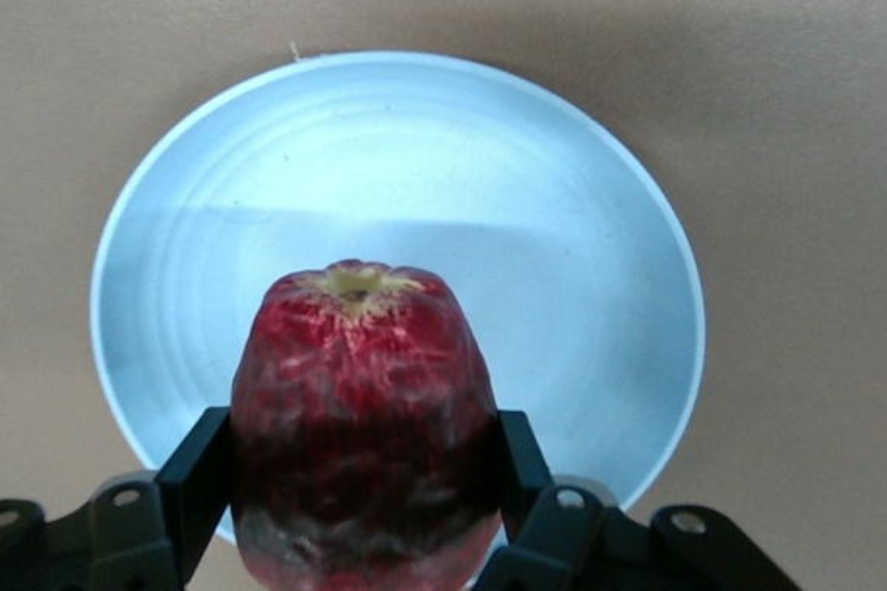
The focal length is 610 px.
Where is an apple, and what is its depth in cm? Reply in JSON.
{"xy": [363, 409], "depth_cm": 12.3}
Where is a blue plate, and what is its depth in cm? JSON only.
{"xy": [445, 166], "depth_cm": 19.3}
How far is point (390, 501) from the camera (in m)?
0.123
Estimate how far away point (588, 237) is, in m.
0.197
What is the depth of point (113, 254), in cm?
18.9
